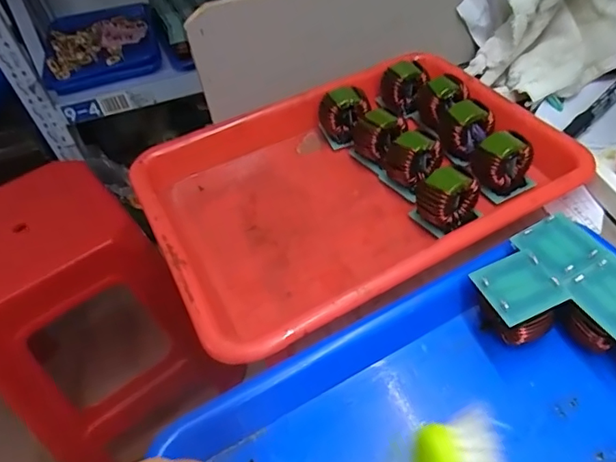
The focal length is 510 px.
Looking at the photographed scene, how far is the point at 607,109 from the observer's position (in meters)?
0.482

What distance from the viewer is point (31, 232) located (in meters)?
0.882

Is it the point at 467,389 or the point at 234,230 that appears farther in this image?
the point at 234,230

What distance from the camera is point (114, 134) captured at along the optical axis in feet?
4.144

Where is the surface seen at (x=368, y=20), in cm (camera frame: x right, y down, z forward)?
(6.7, -22.9, 54.7)

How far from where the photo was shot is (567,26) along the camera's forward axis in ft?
1.651

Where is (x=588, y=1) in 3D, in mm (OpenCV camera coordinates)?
(297, -244, 510)

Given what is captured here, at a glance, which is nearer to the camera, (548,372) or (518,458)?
(518,458)

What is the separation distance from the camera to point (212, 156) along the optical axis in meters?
0.506

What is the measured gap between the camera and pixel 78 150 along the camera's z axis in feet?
4.172

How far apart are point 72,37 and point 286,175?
1059 mm

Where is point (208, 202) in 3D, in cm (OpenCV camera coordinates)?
(-9.4, -2.7, 49.2)

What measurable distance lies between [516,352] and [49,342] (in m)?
1.288

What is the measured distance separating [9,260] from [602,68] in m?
0.898

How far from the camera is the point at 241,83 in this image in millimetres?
573

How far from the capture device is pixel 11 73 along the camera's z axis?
1.110 m

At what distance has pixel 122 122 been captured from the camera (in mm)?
1247

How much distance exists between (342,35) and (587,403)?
0.432 meters

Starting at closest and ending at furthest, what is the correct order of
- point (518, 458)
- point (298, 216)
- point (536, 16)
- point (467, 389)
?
point (518, 458), point (467, 389), point (298, 216), point (536, 16)

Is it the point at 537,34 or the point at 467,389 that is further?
the point at 537,34

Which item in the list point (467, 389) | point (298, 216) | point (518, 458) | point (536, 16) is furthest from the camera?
point (536, 16)

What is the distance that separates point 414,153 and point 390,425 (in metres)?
0.220

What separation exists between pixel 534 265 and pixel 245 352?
0.194 meters
